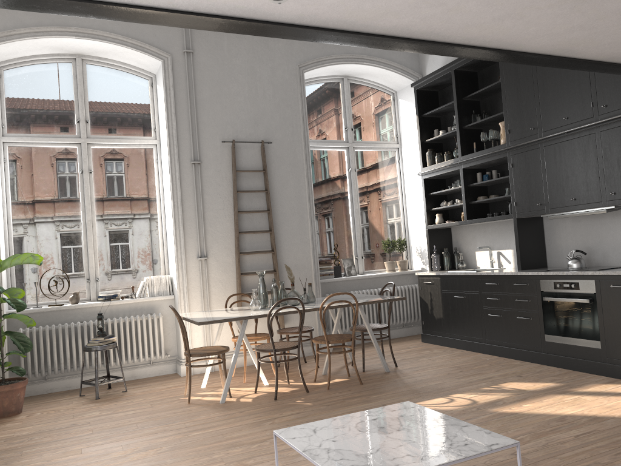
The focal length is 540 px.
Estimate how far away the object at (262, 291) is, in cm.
573.8
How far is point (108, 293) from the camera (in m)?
6.307
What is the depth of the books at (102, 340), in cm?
576.2
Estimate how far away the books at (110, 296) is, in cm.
632.6
